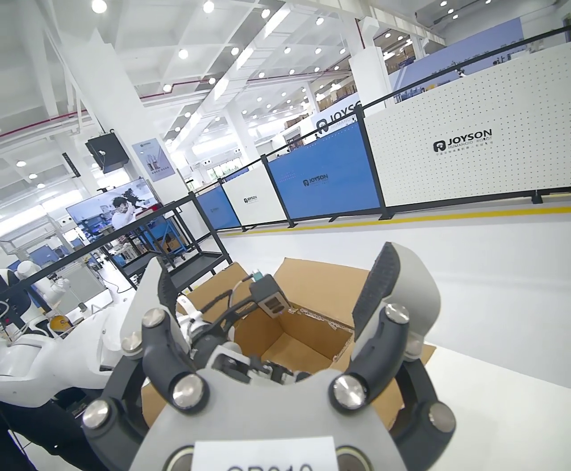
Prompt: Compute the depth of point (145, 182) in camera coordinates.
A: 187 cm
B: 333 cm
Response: B

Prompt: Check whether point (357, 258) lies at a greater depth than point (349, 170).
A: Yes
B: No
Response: B

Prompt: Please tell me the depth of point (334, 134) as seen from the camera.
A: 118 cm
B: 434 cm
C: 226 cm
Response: C

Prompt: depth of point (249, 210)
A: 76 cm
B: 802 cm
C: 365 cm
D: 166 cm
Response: C

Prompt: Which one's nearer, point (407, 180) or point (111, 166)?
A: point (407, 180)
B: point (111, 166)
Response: A

